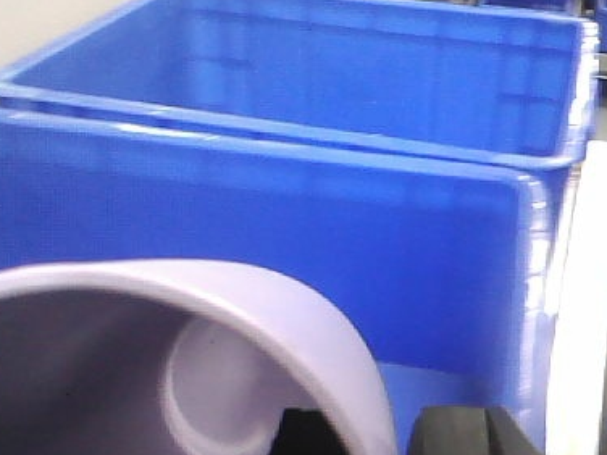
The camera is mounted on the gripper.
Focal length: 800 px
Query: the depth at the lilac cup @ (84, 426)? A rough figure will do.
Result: 7 inches
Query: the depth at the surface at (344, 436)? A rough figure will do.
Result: 4 inches
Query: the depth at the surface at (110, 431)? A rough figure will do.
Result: 7 inches
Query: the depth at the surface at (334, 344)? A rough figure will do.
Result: 5 inches
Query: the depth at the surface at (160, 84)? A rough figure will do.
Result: 32 inches
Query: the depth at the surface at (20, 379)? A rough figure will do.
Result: 6 inches
